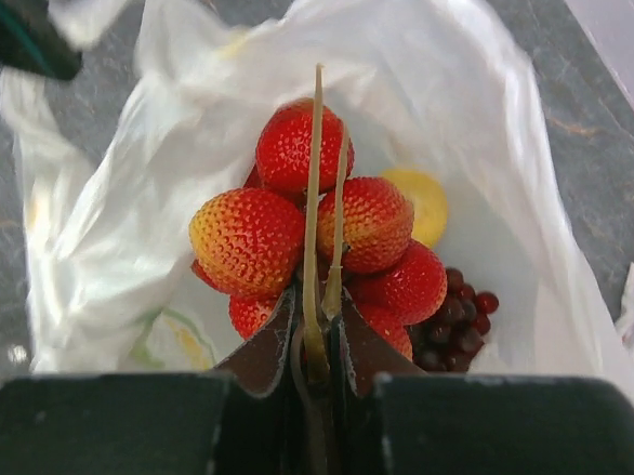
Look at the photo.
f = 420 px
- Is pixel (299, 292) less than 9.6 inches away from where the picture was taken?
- yes
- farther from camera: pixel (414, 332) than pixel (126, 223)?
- yes
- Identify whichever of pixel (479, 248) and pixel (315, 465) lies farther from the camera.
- pixel (479, 248)
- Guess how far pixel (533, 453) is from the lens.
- approx. 1.2 inches
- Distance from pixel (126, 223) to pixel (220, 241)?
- approx. 3.4 inches
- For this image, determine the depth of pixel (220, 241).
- approx. 5.1 inches
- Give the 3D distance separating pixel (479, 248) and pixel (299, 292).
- approx. 11.2 inches
